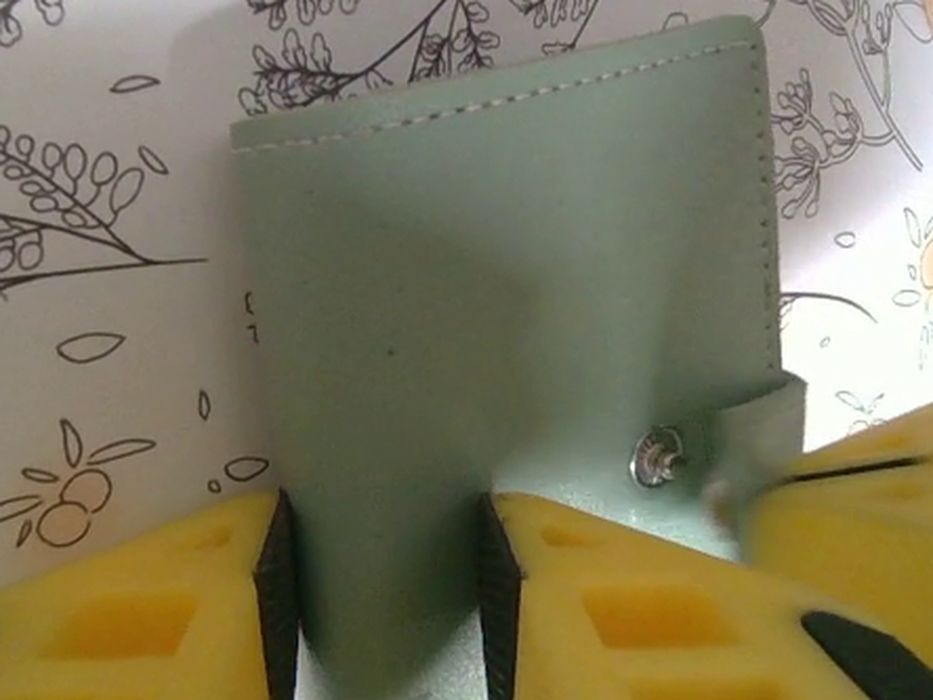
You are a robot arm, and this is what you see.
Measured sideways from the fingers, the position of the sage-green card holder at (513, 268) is 1.3 cm right.
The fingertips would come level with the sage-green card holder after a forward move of 0.8 cm.
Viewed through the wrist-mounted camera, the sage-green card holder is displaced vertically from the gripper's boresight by 3.0 cm up.
